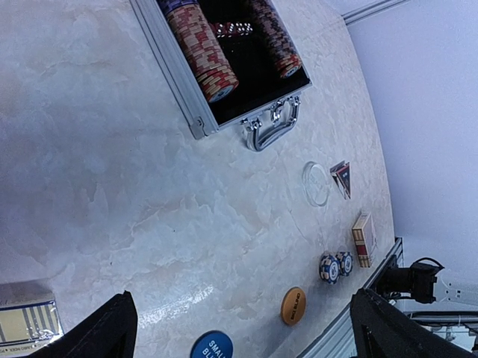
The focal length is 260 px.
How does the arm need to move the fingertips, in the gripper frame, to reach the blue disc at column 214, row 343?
Roughly 0.025 m left, 0.145 m down and 0.062 m forward.
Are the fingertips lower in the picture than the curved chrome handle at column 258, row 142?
Yes.
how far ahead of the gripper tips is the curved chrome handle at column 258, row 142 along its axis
Still 0.216 m.
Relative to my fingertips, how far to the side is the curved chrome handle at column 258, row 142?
That's 0.020 m right.
